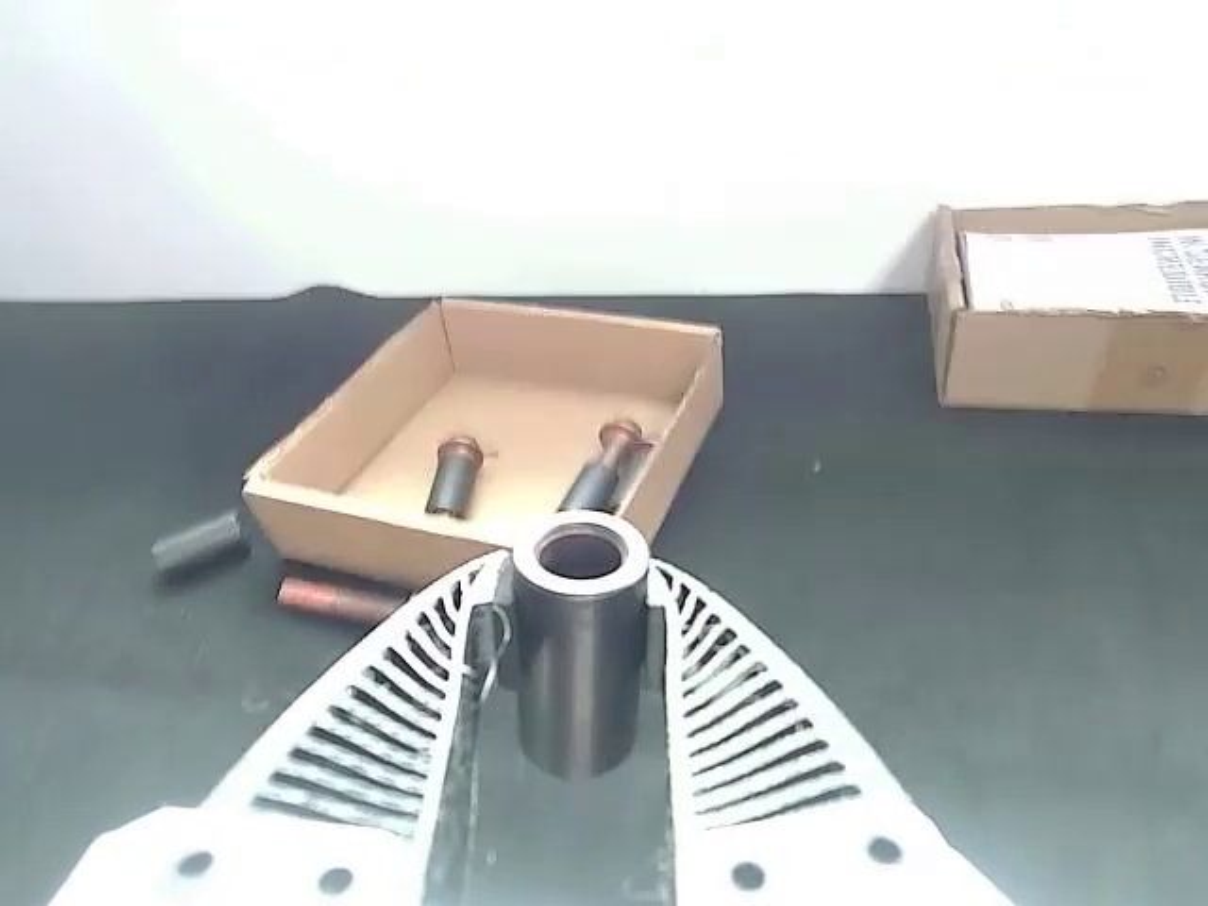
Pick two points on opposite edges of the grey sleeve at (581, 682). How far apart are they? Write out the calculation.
True size: about 4.3 cm
Endpoints: (581, 512), (581, 778)
Apparent size = 778 - 512 = 266 px
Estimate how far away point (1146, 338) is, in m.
0.358
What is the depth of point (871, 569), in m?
0.332
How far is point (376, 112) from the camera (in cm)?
48.9
